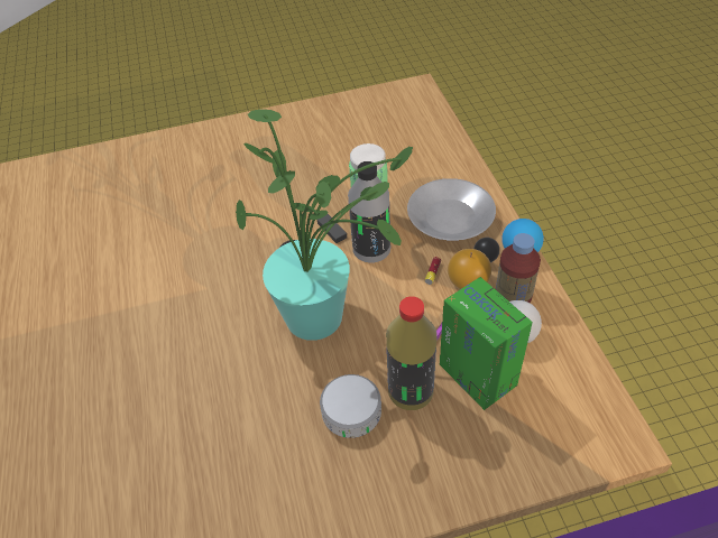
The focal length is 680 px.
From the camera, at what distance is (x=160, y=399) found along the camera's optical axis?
39.27 inches

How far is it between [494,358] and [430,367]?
0.088 m

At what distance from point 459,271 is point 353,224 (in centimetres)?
18.5

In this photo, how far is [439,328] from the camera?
1042 mm

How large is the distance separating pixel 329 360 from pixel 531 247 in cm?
34.1

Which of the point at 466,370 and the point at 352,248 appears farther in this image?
the point at 352,248

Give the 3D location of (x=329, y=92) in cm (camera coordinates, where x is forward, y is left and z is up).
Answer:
(267.3, 11.7, 69.3)

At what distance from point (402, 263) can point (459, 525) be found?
44.0 cm

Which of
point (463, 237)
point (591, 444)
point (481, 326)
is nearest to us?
point (481, 326)

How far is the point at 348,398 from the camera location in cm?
94.3

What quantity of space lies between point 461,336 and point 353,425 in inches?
7.38

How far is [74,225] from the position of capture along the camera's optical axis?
124.4 cm

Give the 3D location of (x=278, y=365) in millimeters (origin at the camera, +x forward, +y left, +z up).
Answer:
(1025, 121, -146)

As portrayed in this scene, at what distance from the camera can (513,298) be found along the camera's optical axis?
1050 mm

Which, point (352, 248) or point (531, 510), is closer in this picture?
point (531, 510)

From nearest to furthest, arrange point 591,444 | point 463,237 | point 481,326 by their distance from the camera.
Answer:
point 481,326
point 591,444
point 463,237

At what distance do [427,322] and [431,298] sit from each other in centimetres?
23.4

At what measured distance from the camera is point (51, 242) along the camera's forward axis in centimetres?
121.9

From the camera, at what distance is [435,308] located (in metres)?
1.078

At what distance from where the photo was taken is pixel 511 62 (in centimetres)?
274.2

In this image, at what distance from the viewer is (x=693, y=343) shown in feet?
6.036

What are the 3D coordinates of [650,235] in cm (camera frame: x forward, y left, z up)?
(209.9, -89.6, 10.2)
